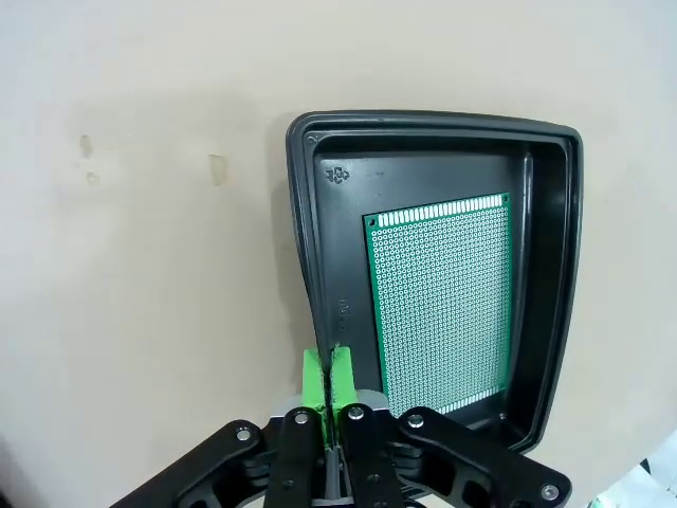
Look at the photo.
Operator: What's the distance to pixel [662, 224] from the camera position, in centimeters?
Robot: The z-distance from the camera to pixel [662, 224] is 23.1 cm.
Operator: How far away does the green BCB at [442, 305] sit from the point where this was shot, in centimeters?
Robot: The range from the camera to the green BCB at [442, 305] is 16.7 cm.
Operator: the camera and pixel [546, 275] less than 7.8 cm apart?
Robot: Nope.
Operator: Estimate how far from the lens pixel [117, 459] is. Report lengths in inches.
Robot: From the lens, pixel [117, 459] is about 6.3 in away.
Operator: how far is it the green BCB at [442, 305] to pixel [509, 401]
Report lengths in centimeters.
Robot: Going straight from the green BCB at [442, 305] to pixel [509, 401] covers 8.1 cm.
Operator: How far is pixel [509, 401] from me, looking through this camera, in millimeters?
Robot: Pixel [509, 401] has a depth from the camera of 191 mm.
